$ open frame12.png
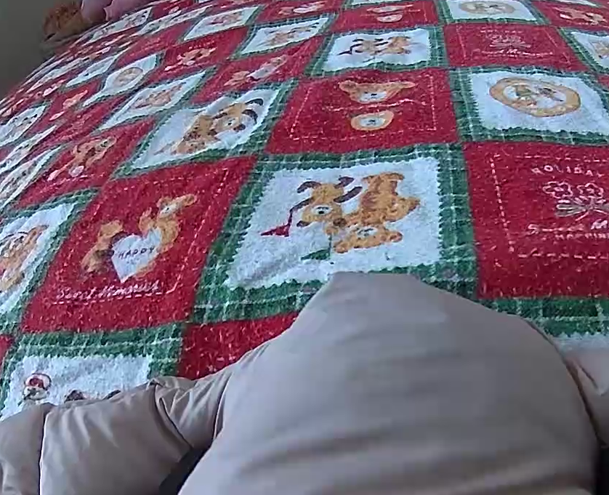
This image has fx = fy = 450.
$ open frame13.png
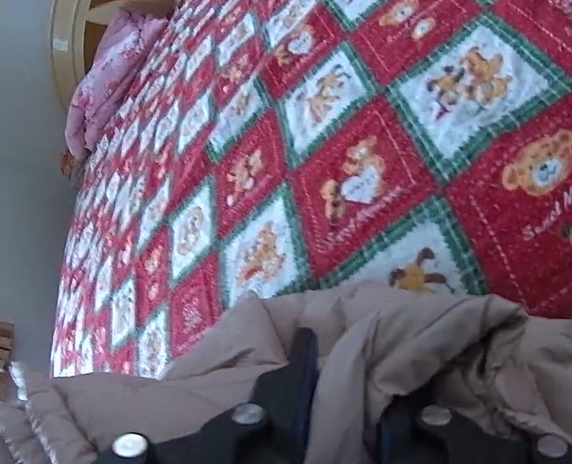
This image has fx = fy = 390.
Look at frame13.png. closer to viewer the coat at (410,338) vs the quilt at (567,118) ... the coat
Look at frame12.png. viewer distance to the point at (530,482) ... 0.064 meters
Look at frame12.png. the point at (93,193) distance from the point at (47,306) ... 0.079 meters
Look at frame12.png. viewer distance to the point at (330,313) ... 0.103 meters
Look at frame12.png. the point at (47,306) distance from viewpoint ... 0.173 meters
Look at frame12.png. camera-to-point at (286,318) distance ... 0.137 meters
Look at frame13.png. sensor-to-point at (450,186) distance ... 0.174 meters
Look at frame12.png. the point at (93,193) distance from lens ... 0.230 meters
